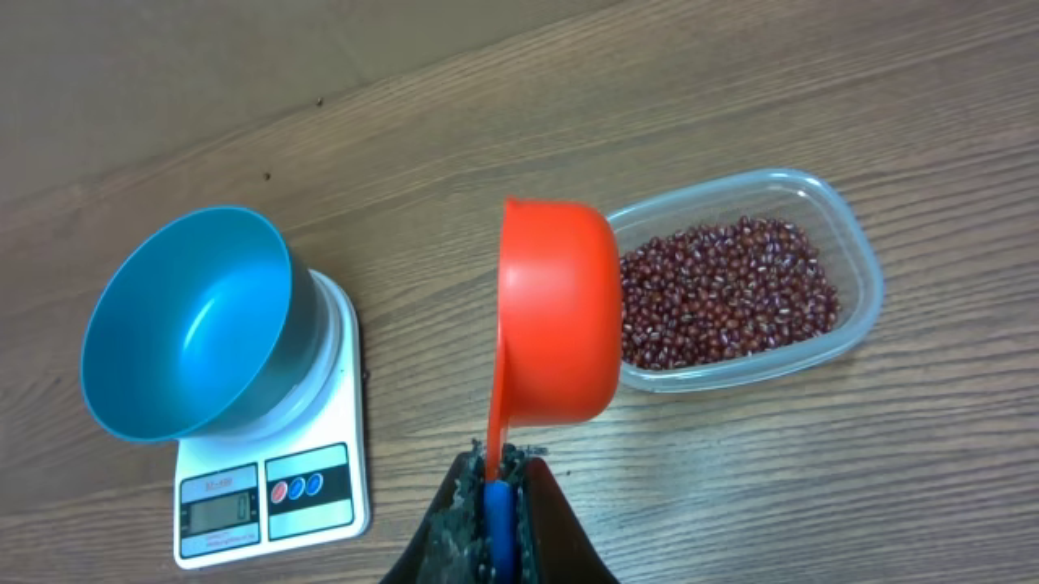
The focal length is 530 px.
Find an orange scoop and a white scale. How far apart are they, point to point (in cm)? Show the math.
Orange scoop: pixel (557, 359), depth ≈ 9.3 cm
White scale: pixel (268, 484), depth ≈ 37.7 cm
Offset in the image plane ≈ 22.5 cm
Depth offset = 37.7 - 9.3 = 28.4 cm
Total distance = √(offset in the image plane² + depth offset²) = √(22.5² + 28.4²) = 36.2 cm
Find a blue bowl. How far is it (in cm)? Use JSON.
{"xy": [200, 341], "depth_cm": 41.8}
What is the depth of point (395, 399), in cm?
40.0
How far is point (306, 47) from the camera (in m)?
0.509
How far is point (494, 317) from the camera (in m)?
0.406
